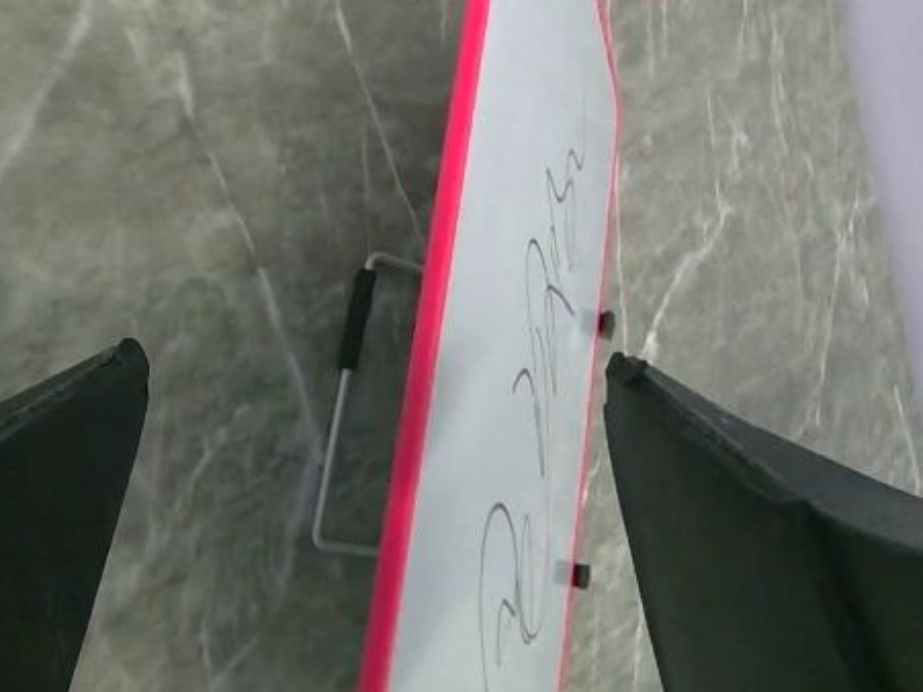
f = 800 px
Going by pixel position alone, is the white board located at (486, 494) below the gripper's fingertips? yes
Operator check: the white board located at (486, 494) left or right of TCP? right
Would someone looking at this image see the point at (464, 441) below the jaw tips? yes
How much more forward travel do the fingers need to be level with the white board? 28 millimetres
